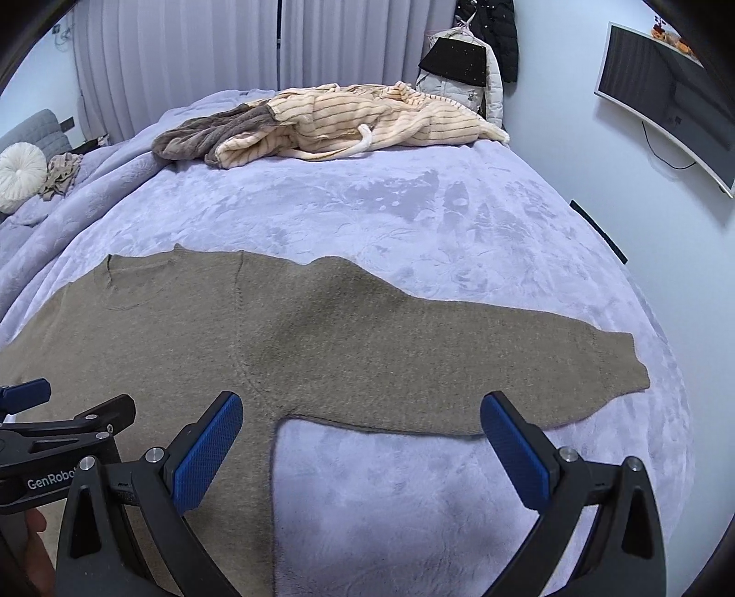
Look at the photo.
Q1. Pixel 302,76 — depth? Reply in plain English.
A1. The camera is separated from pixel 302,76 by 45.6 inches.

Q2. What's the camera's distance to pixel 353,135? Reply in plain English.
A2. From where the picture was taken, pixel 353,135 is about 18.8 inches away.

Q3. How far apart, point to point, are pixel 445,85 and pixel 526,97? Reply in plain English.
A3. The 3D distance between pixel 445,85 and pixel 526,97 comes to 18.5 inches.

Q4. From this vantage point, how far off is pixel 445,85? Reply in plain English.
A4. The depth of pixel 445,85 is 45.4 inches.

